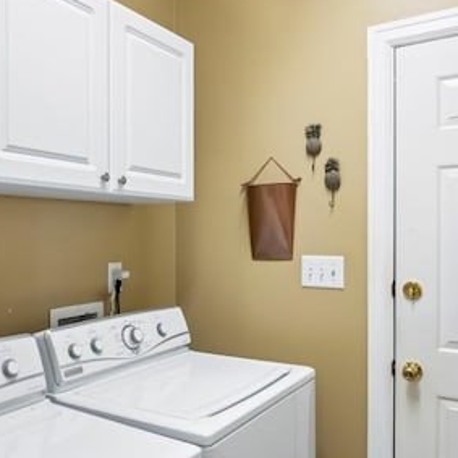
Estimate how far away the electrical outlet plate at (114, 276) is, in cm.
207.6
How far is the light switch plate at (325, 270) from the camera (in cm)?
200.6
